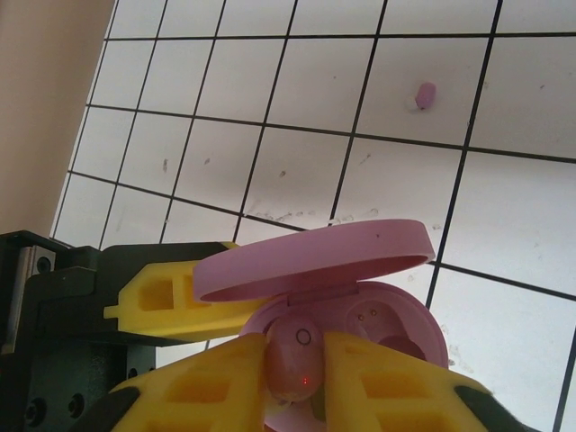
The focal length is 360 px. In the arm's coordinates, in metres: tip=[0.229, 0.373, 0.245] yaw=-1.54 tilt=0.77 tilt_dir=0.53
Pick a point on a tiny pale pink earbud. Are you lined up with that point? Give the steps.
Tiny pale pink earbud: at (425, 94)
Going straight down, the gripper lands at: (295, 350)
Gap right in the image ≈ 0.029 m
Gap up in the image ≈ 0.179 m
Image right, in the arm's axes = (cos(yaw), sin(yaw)) = (cos(-1.54), sin(-1.54)) = (0.031, -1.000)
Image up, in the arm's axes = (-sin(yaw), cos(yaw)) = (1.000, 0.031)
Move = gap right × image right + gap up × image up = 0.029 × (0.031, -1.000) + 0.179 × (1.000, 0.031) = (0.180, -0.023) m
New position = tip + move = (0.229, 0.373) + (0.180, -0.023) = (0.409, 0.350) m
Distance to move = √(0.180² + (-0.023)²) = 0.181 m
Lined up (within 0.02 m)? 0.181 ≥ 0.02, so no
